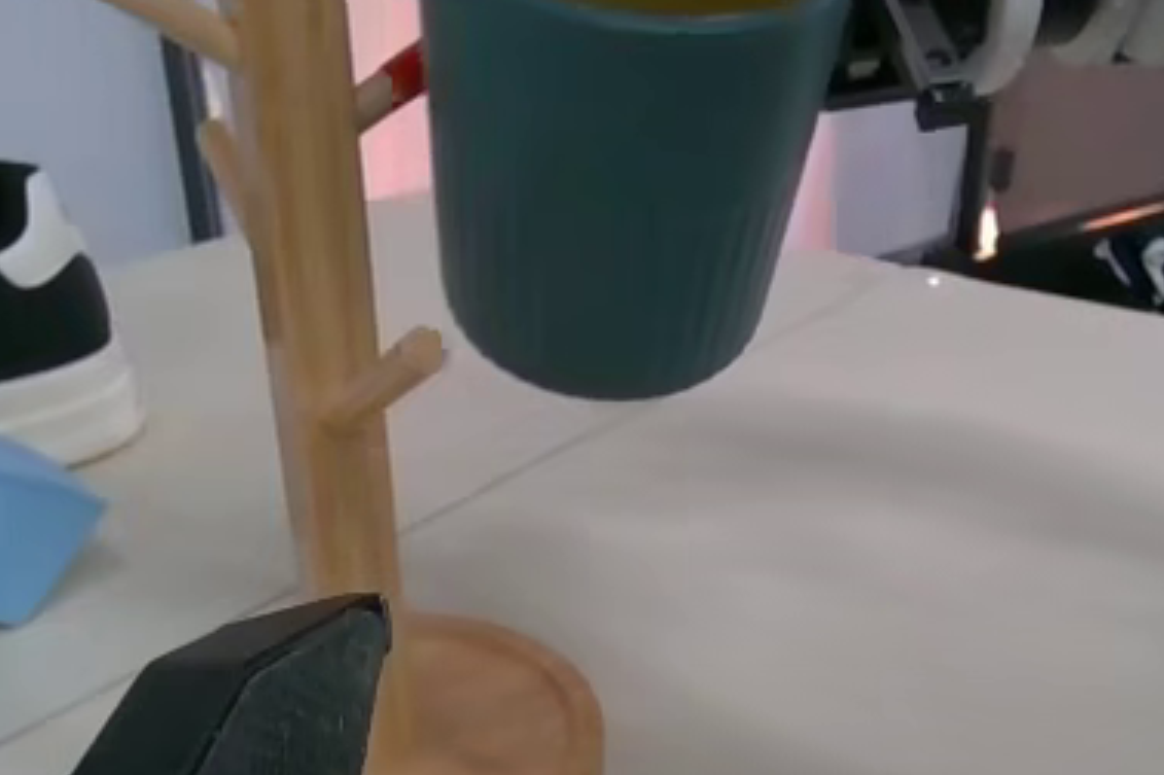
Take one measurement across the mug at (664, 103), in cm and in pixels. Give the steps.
Actual size ≈ 7.2 cm
Edge pixels: (430, 103), (822, 103)
Size in the image = 822 - 430 = 392 px
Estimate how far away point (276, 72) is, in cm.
22.7
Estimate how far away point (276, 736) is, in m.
0.08
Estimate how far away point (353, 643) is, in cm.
9.5
